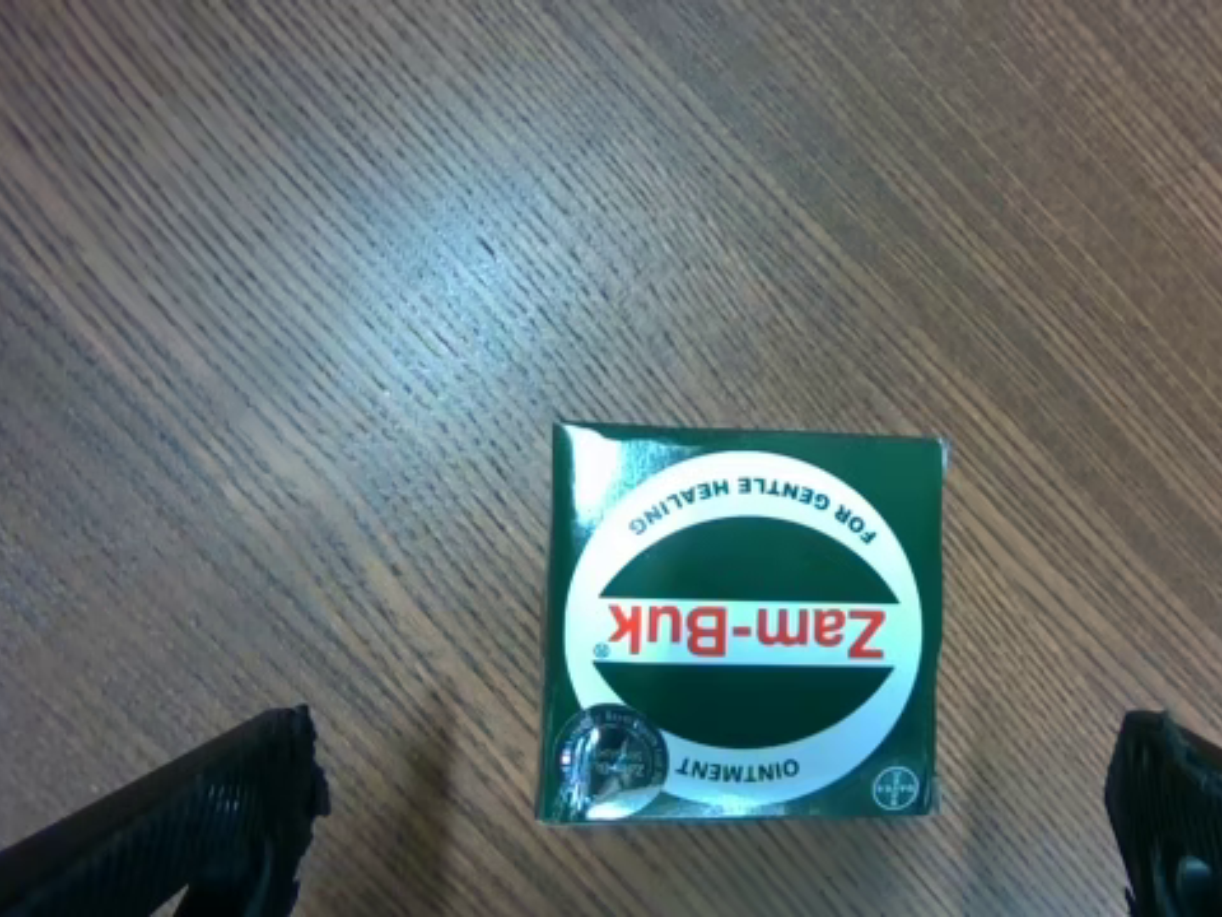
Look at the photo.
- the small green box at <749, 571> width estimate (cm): 6.3
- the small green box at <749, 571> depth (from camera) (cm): 13.1
